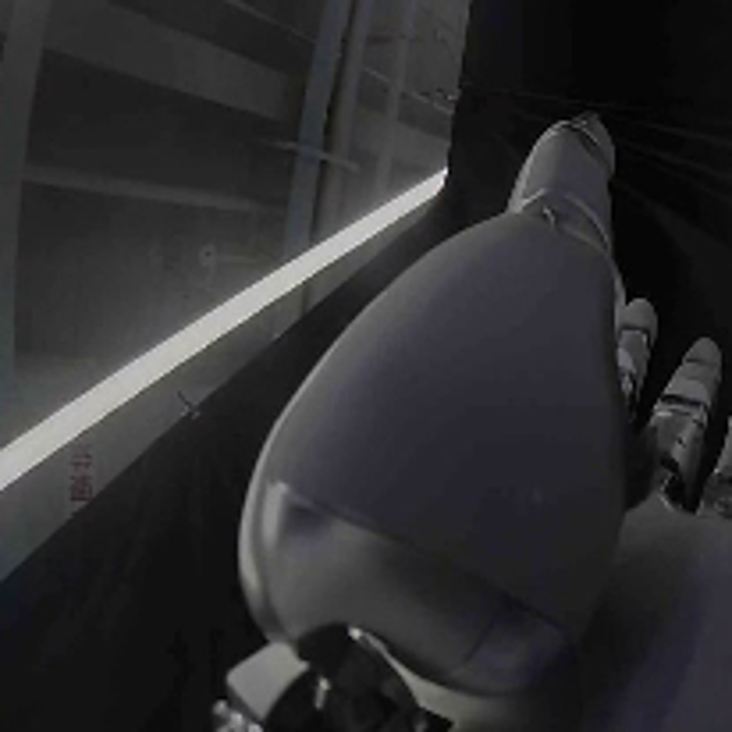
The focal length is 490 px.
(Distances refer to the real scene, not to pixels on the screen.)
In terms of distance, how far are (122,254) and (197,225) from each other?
37.4 centimetres

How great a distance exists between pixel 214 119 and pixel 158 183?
35.6 cm

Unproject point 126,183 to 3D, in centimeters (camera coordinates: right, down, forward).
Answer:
(-106.9, -55.0, 197.2)

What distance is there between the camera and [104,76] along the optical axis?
1749mm

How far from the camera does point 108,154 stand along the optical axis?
6.193 feet

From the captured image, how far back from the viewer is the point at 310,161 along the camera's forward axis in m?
2.385

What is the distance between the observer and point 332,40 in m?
2.165

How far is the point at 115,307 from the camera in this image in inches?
85.47

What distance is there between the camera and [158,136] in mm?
1998

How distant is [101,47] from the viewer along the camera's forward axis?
1698 millimetres

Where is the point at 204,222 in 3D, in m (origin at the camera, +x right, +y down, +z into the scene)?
(-0.803, -0.511, 2.309)

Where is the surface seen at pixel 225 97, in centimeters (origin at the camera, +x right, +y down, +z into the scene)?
(-70.9, -94.9, 213.2)

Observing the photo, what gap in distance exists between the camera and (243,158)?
2307mm

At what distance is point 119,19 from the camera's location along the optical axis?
1.699 m
